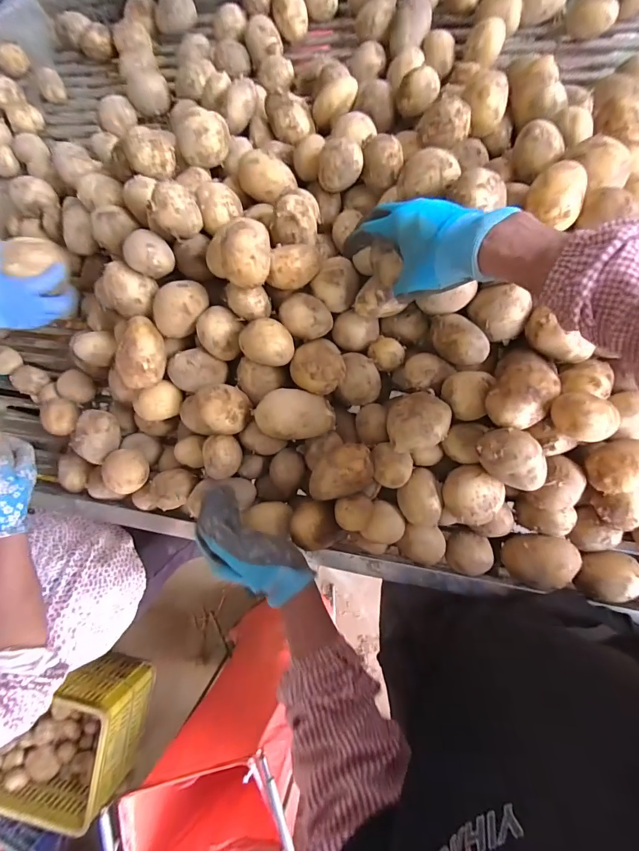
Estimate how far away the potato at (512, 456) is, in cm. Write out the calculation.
Edges: (479, 460), (546, 460)
Real span ≈ 7.6 cm
Span in pixels = 546 − 479 = 67 px
Focal length ≈ 380 px
Distance from the camera = focal length × real span / span in pixels = 380 × 7.6 / 67 = 43.1 cm
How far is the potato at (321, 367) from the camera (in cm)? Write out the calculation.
Edges: (321, 338), (321, 396)
Real span ≈ 7.3 cm
Span in pixels = 396 − 338 = 58 px
Distance from the camera = focal length × real span / span in pixels = 380 × 7.3 / 58 = 47.8 cm
